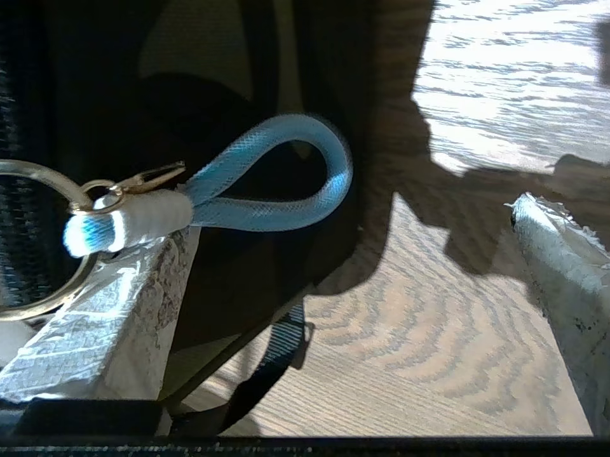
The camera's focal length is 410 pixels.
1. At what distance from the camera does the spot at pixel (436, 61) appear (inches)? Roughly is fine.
The spot at pixel (436, 61) sits about 8 inches away.
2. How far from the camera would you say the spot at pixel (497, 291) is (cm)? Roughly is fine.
The spot at pixel (497, 291) sits about 22 centimetres away.
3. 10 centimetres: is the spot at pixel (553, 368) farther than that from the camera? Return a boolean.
true
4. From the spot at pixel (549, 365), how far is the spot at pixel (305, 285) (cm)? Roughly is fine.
Straight line: 14 centimetres.
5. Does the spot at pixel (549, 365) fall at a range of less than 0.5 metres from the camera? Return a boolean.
true
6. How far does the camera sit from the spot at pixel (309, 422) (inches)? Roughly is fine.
It's about 13 inches away.
